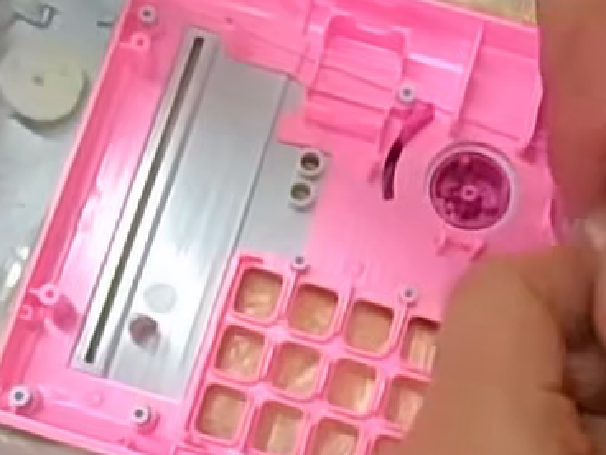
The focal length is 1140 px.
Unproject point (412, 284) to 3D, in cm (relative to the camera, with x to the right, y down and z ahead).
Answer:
(2.8, 1.4, 28.5)

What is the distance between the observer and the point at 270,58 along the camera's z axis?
0.301 m

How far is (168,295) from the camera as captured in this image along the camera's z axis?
288mm

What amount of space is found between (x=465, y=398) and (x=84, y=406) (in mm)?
117

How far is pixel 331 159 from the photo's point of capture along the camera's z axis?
0.296m

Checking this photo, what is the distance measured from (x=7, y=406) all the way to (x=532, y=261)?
0.131 m

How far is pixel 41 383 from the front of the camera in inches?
10.84

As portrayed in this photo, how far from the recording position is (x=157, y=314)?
11.30 inches

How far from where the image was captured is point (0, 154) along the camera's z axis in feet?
1.068

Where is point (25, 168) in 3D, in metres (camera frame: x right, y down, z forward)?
(-0.079, -0.016, 0.324)

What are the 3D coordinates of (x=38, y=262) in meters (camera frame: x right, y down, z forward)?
(-0.066, 0.009, 0.287)

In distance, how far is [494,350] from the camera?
0.195 metres

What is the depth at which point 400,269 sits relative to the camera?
0.940 ft

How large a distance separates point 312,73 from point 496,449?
5.60 inches

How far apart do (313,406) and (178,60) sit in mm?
97

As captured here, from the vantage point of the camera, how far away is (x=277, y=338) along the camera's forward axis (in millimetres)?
280

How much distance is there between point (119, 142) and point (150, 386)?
0.210 feet
